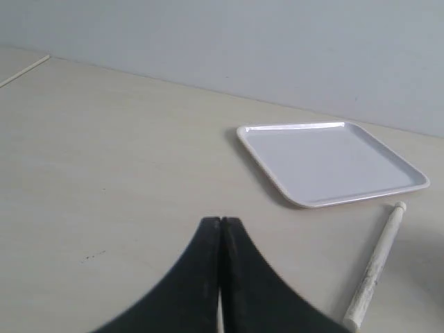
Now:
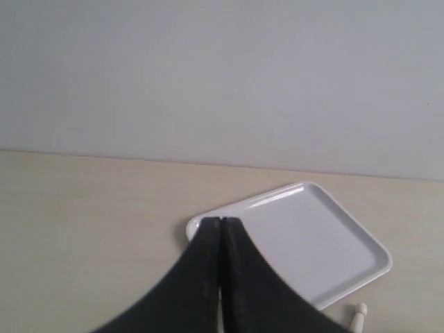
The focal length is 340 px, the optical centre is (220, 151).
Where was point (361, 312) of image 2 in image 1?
[400, 206]
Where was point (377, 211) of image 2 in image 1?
[414, 152]
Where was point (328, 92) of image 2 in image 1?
[378, 31]
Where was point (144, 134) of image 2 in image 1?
[201, 59]
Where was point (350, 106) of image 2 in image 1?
[397, 48]
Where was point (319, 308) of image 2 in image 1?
[359, 197]
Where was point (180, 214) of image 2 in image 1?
[228, 124]
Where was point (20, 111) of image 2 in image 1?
[96, 22]
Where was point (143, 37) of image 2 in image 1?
out of view
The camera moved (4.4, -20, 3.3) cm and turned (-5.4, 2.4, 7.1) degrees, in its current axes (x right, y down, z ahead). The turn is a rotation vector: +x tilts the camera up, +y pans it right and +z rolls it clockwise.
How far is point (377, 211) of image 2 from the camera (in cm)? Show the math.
In image 1: (414, 152)
Lens distortion: small
Corrected for the turn = (414, 152) rotated by (5.4, -2.4, -7.1) degrees = (394, 97)
Parallax in y = 97 - 211 = -114 px
Pixels from centre = 97 - 151 = -54 px
Depth = (focal length × move down - pixels from centre × move ahead) / parallax = (340 × (-20) - (-54) × 3.3) / (-114) = (-6800 - (-178.2)) / (-114) = -6621.8 / (-114) = 58.1 cm
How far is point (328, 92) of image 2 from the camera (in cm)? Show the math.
In image 1: (378, 31)
Lens distortion: small
Corrected for the turn = (378, 31) rotated by (5.4, -2.4, -7.1) degrees = (349, -22)
Parallax in y = -22 - 92 = -114 px
Pixels from centre = -22 - 151 = -173 px
Depth = (focal length × move down - pixels from centre × move ahead) / parallax = (340 × (-20) - (-173) × 3.3) / (-114) = (-6800 - (-570.9)) / (-114) = -6229.1 / (-114) = 54.6 cm
